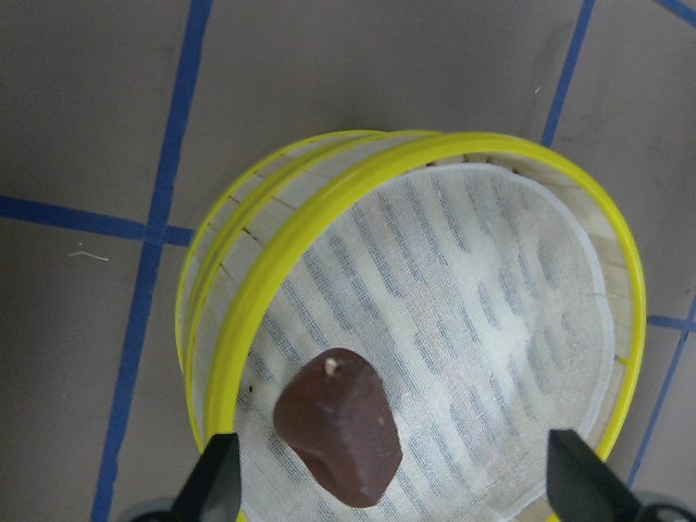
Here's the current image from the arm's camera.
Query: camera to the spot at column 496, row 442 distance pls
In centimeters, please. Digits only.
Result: 28.6
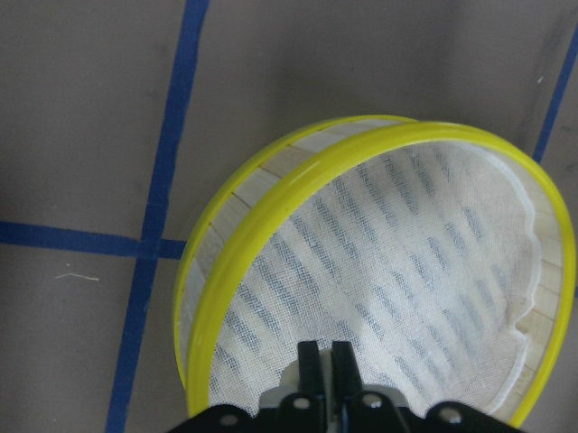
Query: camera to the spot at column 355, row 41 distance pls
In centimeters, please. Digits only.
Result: 21.9
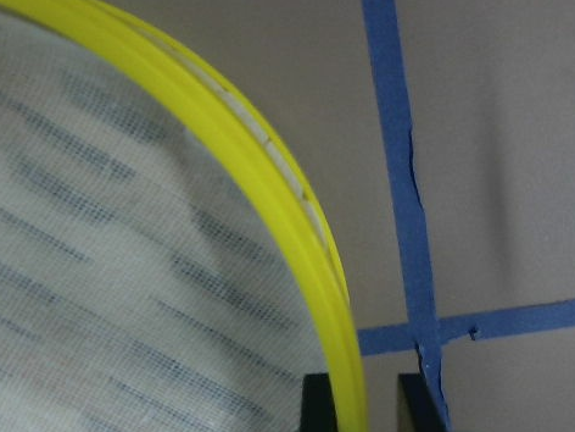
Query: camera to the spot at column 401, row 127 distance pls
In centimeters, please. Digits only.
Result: 17.3
